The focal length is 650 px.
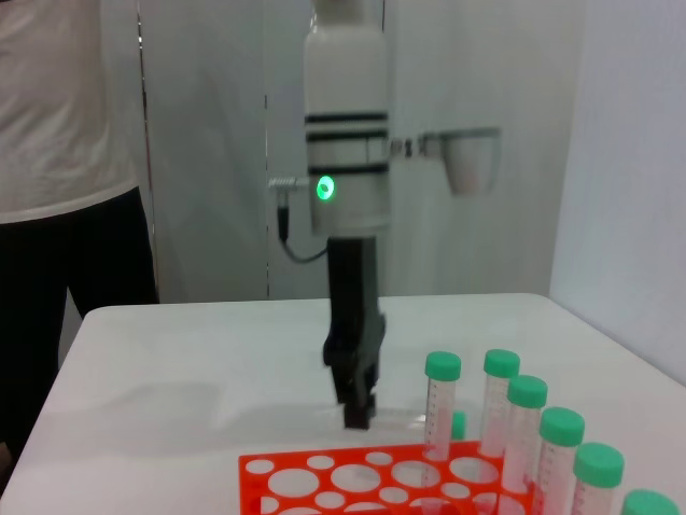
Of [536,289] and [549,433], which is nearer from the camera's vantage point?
[549,433]

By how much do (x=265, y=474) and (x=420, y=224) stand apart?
143.9cm

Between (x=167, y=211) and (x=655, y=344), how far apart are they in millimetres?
1691

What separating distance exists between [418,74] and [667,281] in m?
1.172

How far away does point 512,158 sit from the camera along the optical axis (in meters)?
1.299

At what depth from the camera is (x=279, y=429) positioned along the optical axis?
0.562 meters

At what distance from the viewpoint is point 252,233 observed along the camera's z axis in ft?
7.188

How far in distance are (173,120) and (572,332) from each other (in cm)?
156.9

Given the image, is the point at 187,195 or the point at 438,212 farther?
the point at 187,195

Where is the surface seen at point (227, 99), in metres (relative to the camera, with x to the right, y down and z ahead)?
(-0.362, -0.497, 2.065)

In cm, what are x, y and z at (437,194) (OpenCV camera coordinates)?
(24.4, -16.2, 167.6)

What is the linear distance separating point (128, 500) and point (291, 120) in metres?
1.750

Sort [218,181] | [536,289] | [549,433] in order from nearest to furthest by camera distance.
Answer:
1. [549,433]
2. [536,289]
3. [218,181]

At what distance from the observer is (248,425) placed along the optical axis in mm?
567

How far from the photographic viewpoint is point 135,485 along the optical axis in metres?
0.477

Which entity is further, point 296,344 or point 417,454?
point 296,344

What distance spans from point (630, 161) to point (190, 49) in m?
1.573

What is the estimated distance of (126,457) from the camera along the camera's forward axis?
1.675 ft

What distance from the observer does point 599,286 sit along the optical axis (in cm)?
84.1

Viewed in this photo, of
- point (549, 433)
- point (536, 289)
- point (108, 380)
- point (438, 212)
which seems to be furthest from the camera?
point (438, 212)

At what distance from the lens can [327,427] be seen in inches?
22.49

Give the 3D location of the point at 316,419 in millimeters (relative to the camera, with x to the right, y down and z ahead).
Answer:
(-24, 145, 582)

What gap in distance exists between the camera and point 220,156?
6.924 ft
